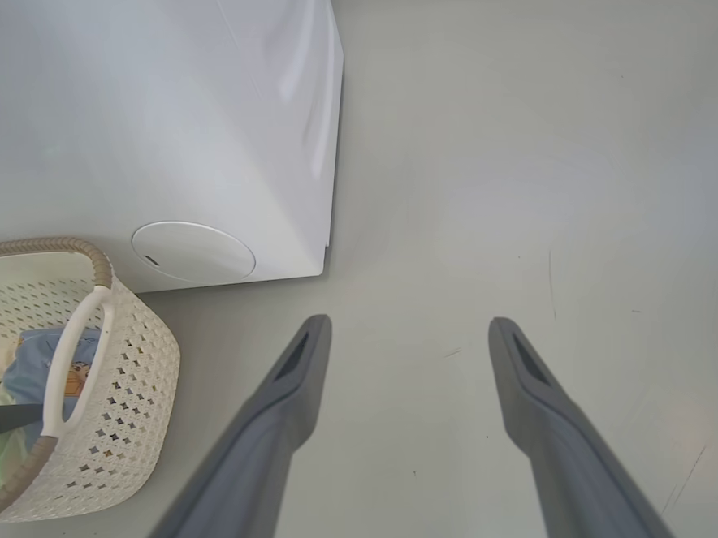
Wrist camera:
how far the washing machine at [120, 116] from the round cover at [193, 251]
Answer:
Estimated: 15.3 cm.
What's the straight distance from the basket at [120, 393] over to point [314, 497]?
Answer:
Best guess: 17.1 cm.
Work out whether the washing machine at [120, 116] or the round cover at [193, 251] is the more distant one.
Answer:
The round cover is the more distant one.
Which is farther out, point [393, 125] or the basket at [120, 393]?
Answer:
Probably point [393, 125].
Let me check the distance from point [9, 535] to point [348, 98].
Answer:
I'd say 61.0 cm.
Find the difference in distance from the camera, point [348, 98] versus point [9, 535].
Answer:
About 19.9 cm.
